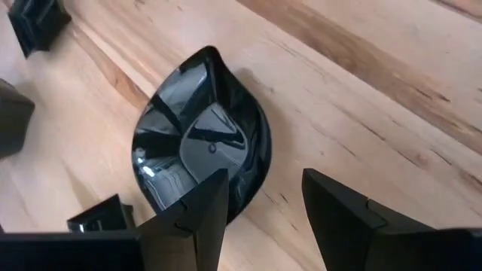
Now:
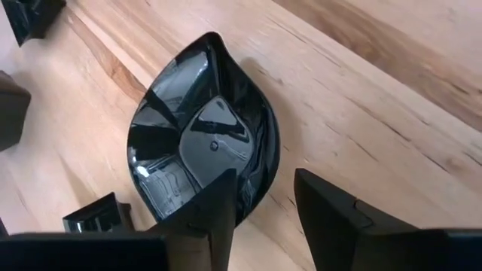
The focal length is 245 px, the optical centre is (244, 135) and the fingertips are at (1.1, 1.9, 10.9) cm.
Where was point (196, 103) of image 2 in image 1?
[198, 108]
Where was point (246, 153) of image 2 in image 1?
[241, 155]
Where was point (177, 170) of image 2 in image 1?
[181, 170]
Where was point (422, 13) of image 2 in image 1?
[391, 30]
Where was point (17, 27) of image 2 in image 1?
[23, 40]
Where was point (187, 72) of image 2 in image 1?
[189, 81]
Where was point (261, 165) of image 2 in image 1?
[255, 165]
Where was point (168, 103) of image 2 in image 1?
[172, 107]
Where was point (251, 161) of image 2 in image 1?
[246, 162]
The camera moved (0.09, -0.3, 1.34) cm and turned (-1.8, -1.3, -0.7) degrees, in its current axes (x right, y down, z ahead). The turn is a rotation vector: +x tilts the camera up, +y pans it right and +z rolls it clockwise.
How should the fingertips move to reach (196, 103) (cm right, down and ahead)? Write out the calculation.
In image 1: (198, 108)
Lens distortion: small
Corrected for the turn = (198, 108) rotated by (1.8, 1.3, 0.7) degrees = (204, 100)
Disparity in x = 204 - 196 = 8 px, too small to triangulate
Depth by eye ~ 12.1 cm
Right of the camera = (x - centre x) * depth / focal length = (196 - 244) * 12.1 / 245 = -2.4 cm
Down from the camera = (y - centre y) * depth / focal length = (103 - 135) * 12.1 / 245 = -1.6 cm
Offset = (right, down, depth) - fingertips = (-2.4, -1.6, 12.1) - (1.1, 1.9, 10.9) = (-3.5, -3.5, 1.2) cm
Is that point where the fingertips would close? no
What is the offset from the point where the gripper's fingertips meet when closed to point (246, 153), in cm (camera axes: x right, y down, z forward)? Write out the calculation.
In image 1: (241, 155)
Lens distortion: small
Corrected for the turn = (241, 155) rotated by (1.8, 1.3, 0.7) degrees = (246, 147)
Disparity in y = 147 - 153 = -6 px, too small to triangulate
Depth by eye ~ 11.2 cm
Right of the camera = (x - centre x) * depth / focal length = (246 - 244) * 11.2 / 245 = 0.1 cm
Down from the camera = (y - centre y) * depth / focal length = (153 - 135) * 11.2 / 245 = 0.8 cm
Offset = (right, down, depth) - fingertips = (0.1, 0.8, 11.2) - (1.1, 1.9, 10.9) = (-1.0, -1.1, 0.3) cm
Is that point where the fingertips would close? maybe
